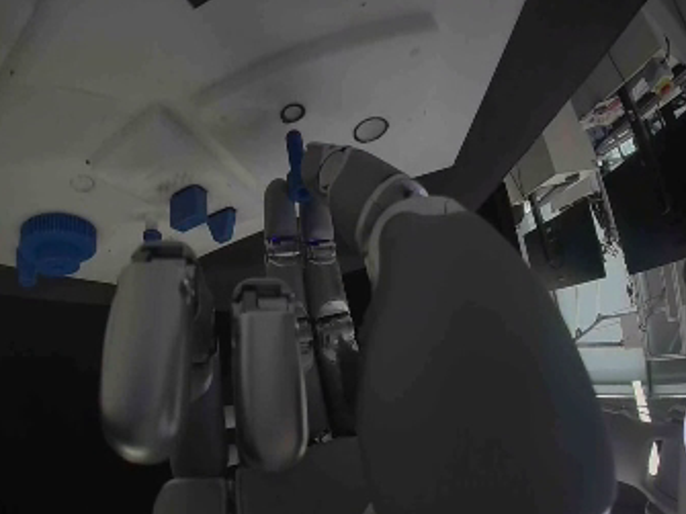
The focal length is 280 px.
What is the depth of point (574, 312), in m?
3.275
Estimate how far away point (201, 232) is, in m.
0.212
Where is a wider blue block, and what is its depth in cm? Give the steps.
Position in the image: (189, 211)
Edges: (188, 187), (188, 230)
Apparent size = 230 - 187 = 43 px
Real size ≈ 2.1 cm
Depth = focal length · real size / apparent size = 280 · 2.1 / 43 = 13.7 cm
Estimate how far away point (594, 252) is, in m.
1.229
